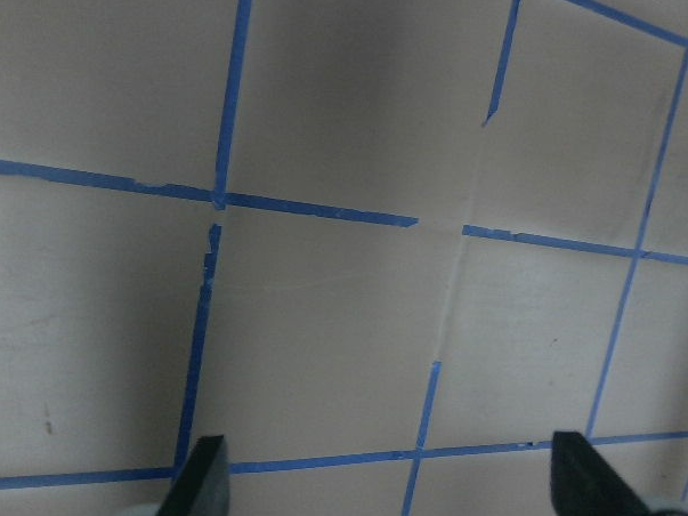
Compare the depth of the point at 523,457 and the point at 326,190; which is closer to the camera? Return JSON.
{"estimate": "point at 326,190"}
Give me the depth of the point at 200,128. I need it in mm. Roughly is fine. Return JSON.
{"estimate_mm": 408}
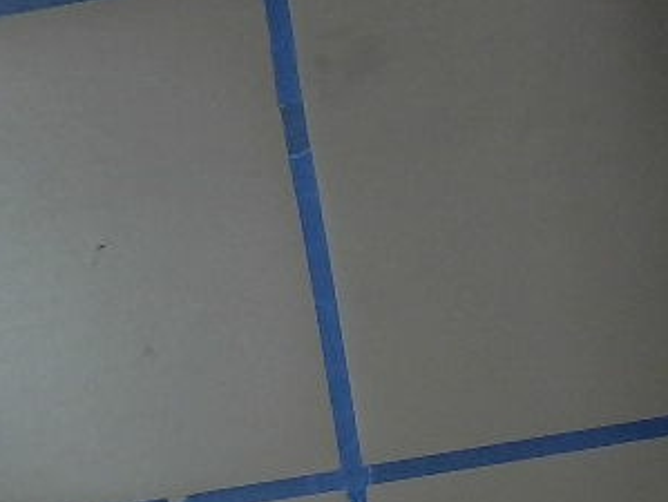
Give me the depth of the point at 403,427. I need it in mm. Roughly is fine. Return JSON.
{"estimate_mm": 483}
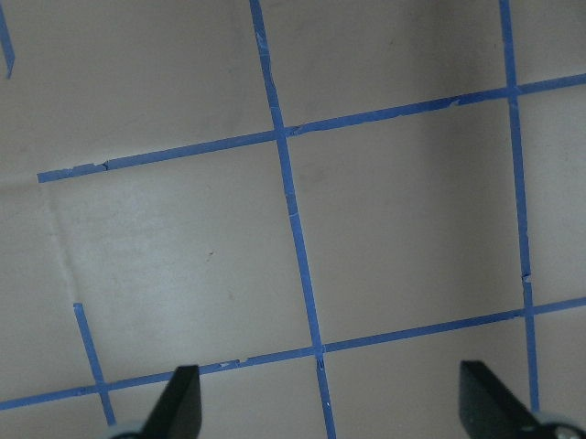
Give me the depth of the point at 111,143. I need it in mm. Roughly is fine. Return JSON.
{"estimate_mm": 427}
